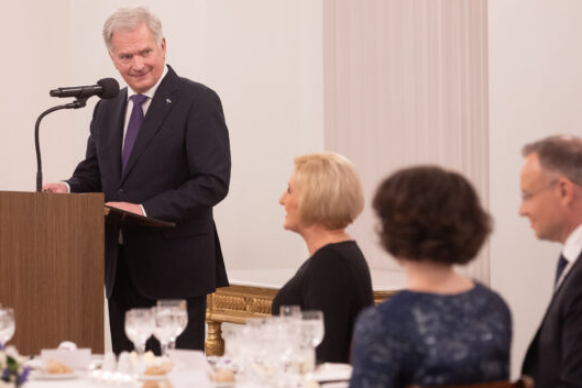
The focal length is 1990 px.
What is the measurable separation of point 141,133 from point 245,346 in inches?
110

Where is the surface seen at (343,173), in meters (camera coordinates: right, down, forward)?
(0.16, -0.06, 6.16)

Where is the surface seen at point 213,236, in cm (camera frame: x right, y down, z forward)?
(-30, 17, 781)

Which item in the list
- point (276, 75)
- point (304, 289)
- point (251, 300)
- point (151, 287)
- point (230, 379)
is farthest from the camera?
point (276, 75)

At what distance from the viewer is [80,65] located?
41.3 ft

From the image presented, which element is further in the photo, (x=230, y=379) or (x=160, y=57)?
(x=160, y=57)

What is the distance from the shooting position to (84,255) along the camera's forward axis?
6.63 meters

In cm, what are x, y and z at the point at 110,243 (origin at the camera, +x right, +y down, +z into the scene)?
(-67, 18, 734)

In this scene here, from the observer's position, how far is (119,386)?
5222 millimetres

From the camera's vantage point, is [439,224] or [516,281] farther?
[516,281]

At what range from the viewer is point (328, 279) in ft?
19.9

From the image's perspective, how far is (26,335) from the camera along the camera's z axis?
265 inches

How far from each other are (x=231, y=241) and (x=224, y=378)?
299 inches

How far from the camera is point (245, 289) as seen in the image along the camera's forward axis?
10908 millimetres

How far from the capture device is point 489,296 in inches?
167

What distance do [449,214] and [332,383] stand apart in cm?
113

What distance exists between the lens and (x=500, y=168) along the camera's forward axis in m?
8.97

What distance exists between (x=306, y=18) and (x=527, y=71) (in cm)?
440

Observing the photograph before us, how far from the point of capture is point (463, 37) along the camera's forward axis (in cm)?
1112

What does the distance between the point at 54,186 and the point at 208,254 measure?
703 mm

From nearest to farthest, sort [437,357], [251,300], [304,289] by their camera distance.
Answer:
[437,357]
[304,289]
[251,300]

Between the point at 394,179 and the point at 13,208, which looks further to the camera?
the point at 13,208

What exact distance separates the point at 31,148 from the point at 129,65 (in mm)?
5849
